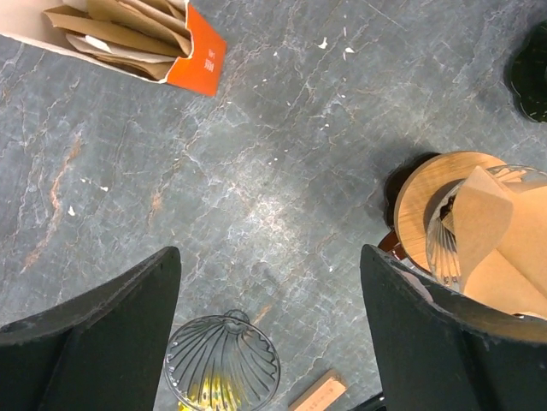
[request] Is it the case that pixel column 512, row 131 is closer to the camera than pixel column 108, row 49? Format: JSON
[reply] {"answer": false}
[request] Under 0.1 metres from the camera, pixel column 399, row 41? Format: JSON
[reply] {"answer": false}
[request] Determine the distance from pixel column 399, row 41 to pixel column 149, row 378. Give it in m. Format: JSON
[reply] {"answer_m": 0.351}
